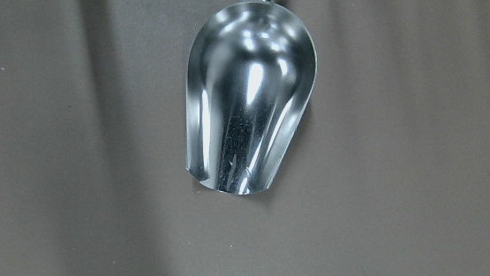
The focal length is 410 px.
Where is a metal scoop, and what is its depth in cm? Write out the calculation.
Location: (247, 105)
Opposite edges: (187, 78), (311, 95)
Size in pixels = √((311 − 187)² + (95 − 78)²) = 125 px
True size ≈ 9.6 cm
Distance = focal length × true size ÷ size in pixels = 410 × 9.6 ÷ 125 = 31.5 cm
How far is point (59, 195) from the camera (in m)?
0.35
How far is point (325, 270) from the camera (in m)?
0.35
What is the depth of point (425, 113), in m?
0.34
